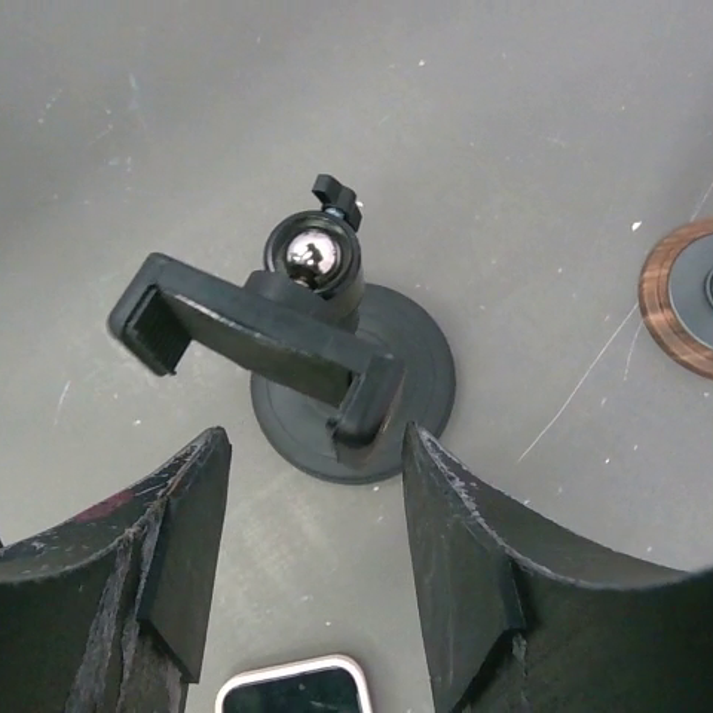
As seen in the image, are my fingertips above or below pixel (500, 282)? below
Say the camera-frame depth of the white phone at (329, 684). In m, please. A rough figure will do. 0.28 meters
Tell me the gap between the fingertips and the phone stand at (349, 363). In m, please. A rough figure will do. 0.03 meters
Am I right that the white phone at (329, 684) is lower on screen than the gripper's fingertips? yes
